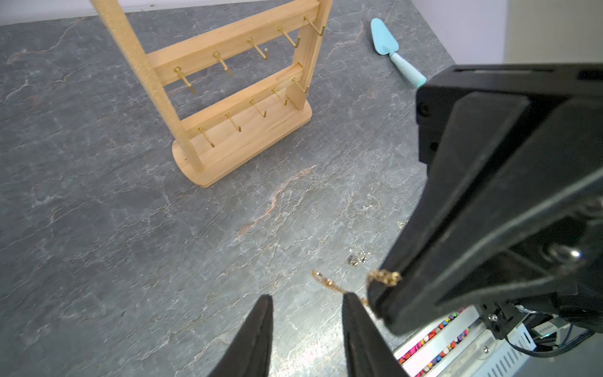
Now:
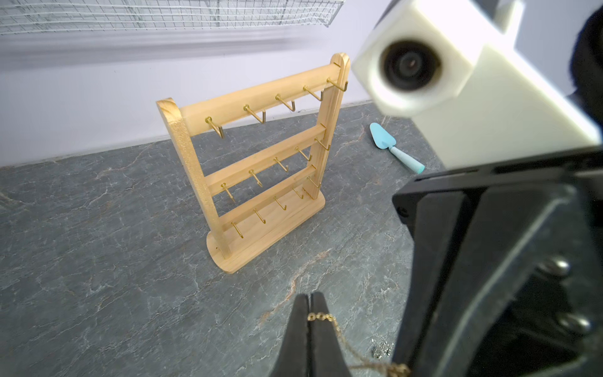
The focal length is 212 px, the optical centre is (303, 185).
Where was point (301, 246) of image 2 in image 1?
[283, 161]
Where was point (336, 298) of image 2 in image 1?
[318, 214]
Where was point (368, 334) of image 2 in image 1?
[347, 245]
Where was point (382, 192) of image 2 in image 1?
[376, 107]
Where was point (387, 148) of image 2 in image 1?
[388, 54]
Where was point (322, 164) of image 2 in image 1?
[312, 61]
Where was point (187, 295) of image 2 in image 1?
[156, 208]
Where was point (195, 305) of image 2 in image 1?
[167, 218]
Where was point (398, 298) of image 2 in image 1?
[378, 214]
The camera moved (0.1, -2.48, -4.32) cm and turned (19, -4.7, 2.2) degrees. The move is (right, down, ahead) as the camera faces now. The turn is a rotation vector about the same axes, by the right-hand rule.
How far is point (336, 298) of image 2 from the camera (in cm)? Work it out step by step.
Match in image 1: (318, 214)
Lens distortion: small, but non-square pixels can throw off triangulation
Depth by eye ≈ 36.8 cm
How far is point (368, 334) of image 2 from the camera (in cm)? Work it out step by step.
Match in image 1: (347, 245)
Lens distortion: small, but non-square pixels can throw off triangulation
Depth by eye ≈ 34.2 cm
